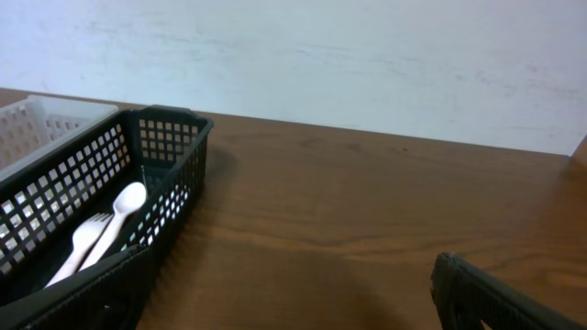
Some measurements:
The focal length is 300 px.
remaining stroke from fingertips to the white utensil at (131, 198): 9.2 in
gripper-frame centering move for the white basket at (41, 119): left: 12.7 in and down: 1.4 in
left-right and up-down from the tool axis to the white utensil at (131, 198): left: 7.6 in and down: 4.6 in
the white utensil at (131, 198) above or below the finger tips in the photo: above
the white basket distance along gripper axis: 11.6 in
